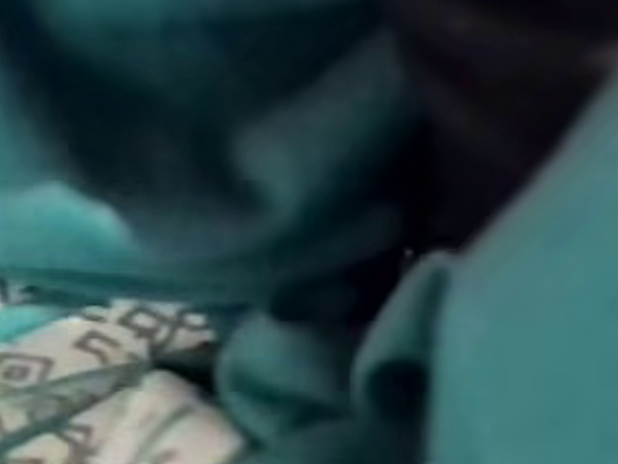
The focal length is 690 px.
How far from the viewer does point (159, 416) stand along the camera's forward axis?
94mm

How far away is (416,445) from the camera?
6.6cm

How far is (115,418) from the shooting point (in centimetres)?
9.7

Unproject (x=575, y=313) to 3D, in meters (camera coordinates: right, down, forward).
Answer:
(0.019, 0.006, 0.053)

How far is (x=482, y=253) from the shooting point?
0.060 m

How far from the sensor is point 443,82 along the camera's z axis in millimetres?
62

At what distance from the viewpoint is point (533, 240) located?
0.182 ft

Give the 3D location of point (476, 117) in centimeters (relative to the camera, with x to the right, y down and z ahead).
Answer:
(1.4, -1.0, 6.2)

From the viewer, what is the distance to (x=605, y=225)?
0.168 feet

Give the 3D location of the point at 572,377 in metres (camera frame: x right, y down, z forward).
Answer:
(0.019, 0.010, 0.053)

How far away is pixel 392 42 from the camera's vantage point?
69 mm

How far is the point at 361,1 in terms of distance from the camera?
0.229 feet
